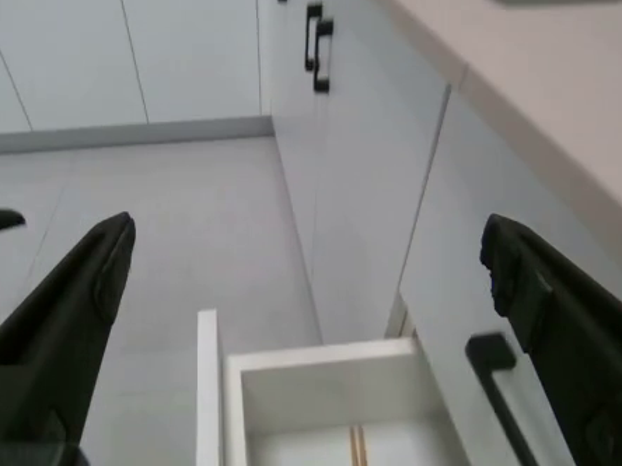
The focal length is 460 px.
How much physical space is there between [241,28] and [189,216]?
62.0cm

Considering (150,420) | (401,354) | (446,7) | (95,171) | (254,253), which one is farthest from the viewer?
(95,171)

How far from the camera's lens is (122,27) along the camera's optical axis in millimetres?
1397

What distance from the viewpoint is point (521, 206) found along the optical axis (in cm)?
23.9

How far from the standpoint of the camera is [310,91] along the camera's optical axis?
880 millimetres

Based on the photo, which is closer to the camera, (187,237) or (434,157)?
(434,157)

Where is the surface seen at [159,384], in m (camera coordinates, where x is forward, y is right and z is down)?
(0.973, -0.333, 0.331)

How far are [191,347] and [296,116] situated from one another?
60.6 cm

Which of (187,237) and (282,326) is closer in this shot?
(282,326)

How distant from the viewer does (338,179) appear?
706mm

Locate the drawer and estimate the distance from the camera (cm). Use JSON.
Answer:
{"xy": [208, 393], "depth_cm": 35.8}

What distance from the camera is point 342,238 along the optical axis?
69.9 cm

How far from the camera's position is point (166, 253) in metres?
1.291

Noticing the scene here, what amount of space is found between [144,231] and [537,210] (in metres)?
1.282

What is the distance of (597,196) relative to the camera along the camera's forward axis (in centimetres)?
16.6

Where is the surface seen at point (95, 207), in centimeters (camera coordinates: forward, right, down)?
(146.7, -71.4, -8.4)

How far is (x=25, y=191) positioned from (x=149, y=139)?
470 millimetres

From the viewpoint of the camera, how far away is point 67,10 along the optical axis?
4.410 feet
